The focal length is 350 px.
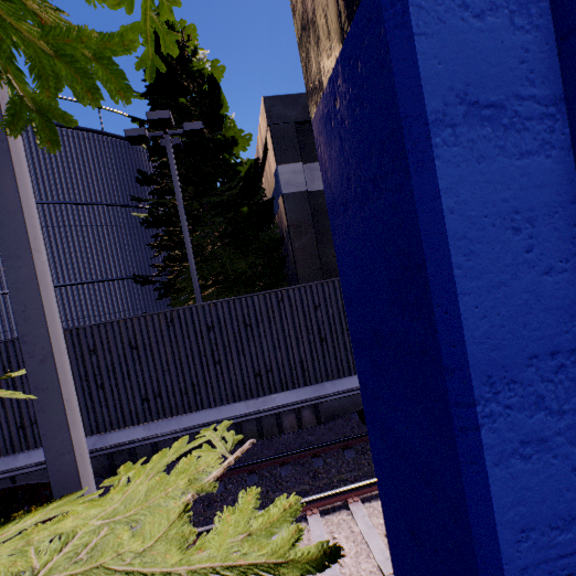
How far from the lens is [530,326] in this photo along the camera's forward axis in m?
1.01

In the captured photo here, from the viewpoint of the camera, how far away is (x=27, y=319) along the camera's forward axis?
2.27 m

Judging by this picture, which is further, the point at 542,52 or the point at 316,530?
the point at 316,530

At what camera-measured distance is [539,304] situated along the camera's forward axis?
1.02 m

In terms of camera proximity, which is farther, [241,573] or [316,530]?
[316,530]

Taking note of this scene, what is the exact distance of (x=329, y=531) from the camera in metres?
5.71

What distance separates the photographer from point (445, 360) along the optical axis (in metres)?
1.02

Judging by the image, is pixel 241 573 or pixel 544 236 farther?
pixel 241 573

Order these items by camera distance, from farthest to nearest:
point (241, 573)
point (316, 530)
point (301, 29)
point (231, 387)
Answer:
point (231, 387) > point (316, 530) > point (301, 29) > point (241, 573)

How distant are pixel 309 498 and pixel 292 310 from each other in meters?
3.86

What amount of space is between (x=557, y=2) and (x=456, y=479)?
4.74ft

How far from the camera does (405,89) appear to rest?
1.01 m

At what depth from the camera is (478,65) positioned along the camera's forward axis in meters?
1.01

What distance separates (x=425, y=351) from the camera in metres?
1.12

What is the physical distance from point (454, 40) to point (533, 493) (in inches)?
52.4

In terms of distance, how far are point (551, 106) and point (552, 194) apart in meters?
0.26

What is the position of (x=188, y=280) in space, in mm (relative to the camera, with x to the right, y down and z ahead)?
(-3916, -263, 14126)

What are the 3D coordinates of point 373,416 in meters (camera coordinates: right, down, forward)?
(0.44, 0.66, 1.76)

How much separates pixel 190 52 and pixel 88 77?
56.1 feet

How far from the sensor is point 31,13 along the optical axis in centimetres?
137

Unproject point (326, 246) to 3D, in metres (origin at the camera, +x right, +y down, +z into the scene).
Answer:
(1.46, -1.53, 13.25)

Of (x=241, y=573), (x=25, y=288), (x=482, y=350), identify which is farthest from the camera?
(x=25, y=288)

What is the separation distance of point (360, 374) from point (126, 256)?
602 inches
